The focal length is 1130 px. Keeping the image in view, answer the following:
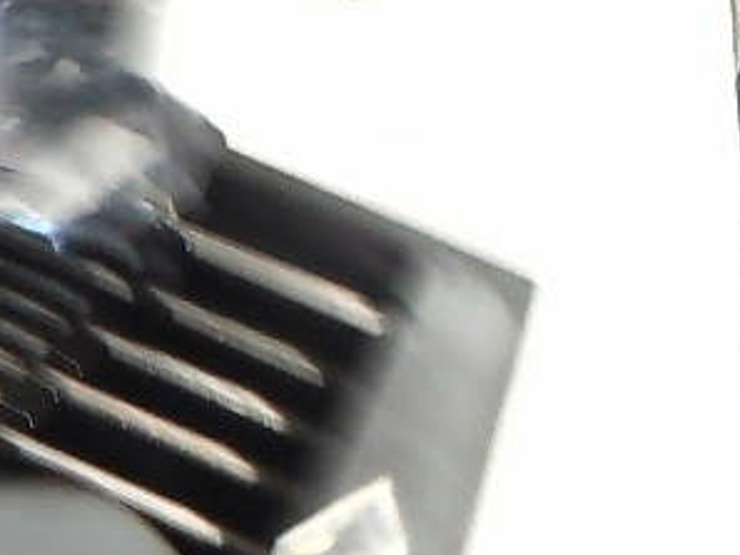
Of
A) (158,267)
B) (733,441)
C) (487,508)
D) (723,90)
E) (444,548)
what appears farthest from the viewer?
(723,90)

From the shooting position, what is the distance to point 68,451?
1.212 ft

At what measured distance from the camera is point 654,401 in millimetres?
384

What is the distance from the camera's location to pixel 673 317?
0.431m

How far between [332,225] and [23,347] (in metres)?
0.115

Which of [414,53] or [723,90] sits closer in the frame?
[414,53]

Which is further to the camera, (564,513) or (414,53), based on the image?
(414,53)

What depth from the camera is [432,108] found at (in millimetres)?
515

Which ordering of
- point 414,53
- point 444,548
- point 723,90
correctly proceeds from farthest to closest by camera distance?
point 723,90 > point 414,53 > point 444,548

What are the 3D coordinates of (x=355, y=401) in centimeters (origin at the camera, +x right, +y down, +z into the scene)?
(-0.4, 3.5, 31.9)

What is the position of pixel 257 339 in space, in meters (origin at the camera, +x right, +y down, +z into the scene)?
(-0.040, 0.022, 0.407)

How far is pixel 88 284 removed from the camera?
0.418 metres

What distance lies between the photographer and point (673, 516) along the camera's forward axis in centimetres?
34.1

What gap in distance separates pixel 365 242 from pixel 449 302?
43 mm

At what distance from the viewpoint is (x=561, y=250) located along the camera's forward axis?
447 mm

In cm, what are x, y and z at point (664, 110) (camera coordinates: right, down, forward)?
(15.7, -8.9, 60.0)

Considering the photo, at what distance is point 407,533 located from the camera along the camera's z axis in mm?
284

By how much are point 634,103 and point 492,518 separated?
1.115 ft

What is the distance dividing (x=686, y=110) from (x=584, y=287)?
0.727ft

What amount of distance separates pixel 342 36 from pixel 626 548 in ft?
1.021

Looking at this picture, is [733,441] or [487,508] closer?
[487,508]

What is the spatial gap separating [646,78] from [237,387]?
342 millimetres

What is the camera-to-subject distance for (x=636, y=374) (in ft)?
1.288
